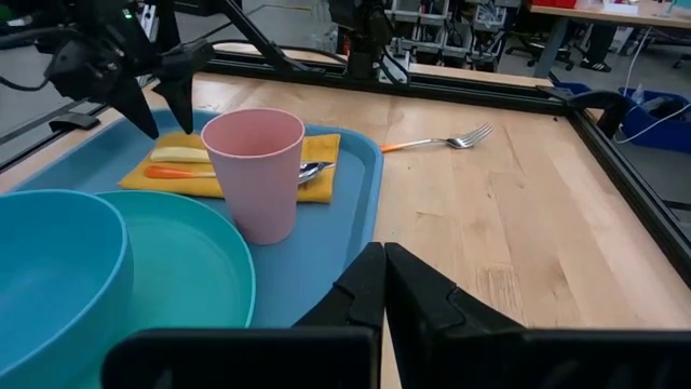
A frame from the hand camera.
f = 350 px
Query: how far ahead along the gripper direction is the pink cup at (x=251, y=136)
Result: About 8.6 inches
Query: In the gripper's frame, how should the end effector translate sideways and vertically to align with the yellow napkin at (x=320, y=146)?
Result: 1.8 inches left / 1.6 inches down
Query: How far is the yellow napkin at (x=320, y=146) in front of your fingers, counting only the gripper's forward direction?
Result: About 13.7 inches
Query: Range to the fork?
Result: About 20.1 inches
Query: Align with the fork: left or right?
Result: Right
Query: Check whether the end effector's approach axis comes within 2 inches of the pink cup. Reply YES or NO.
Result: NO
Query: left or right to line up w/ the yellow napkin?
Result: Left
